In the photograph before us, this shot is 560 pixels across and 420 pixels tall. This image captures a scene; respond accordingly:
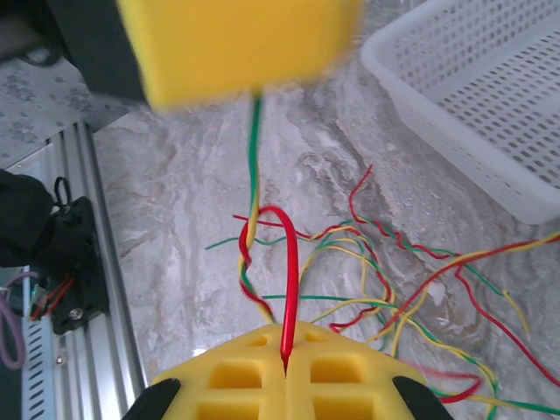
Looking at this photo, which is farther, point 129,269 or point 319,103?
point 319,103

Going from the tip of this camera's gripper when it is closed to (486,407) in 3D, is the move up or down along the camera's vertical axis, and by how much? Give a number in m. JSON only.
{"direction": "down", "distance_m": 0.116}

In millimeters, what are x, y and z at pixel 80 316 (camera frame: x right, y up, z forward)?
(-236, -125, 399)

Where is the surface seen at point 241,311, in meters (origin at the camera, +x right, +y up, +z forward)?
(-0.042, -0.106, 0.355)

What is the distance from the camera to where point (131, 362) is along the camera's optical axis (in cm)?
36.0

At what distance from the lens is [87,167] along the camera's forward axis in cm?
55.7

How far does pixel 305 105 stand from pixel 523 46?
0.279 metres

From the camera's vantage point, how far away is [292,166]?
0.436 m

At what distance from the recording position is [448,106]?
40.7 cm

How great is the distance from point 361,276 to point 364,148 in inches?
6.44

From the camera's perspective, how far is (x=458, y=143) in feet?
0.870

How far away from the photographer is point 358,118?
1.461ft

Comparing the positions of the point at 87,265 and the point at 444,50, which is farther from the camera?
the point at 87,265

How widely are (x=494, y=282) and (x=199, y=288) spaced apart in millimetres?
296

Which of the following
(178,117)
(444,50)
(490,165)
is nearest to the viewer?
(490,165)

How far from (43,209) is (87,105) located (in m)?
0.336

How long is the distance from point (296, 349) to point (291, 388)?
0.047ft

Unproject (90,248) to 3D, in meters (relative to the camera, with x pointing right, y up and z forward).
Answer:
(-0.252, -0.051, 0.448)

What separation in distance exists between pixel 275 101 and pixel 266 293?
0.292 m

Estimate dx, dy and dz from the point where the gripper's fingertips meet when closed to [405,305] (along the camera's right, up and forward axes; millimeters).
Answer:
(113, -52, 219)

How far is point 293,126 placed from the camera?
47.1cm

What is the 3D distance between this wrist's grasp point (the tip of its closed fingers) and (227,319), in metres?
0.279

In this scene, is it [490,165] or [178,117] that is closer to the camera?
[490,165]

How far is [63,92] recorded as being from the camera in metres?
0.595

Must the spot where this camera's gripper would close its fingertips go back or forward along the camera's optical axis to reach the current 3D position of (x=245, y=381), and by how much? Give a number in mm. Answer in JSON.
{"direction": "back", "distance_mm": 21}

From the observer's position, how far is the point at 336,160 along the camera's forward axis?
0.421m

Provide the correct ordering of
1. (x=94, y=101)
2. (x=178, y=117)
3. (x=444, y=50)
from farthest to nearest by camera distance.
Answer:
(x=94, y=101) > (x=178, y=117) > (x=444, y=50)
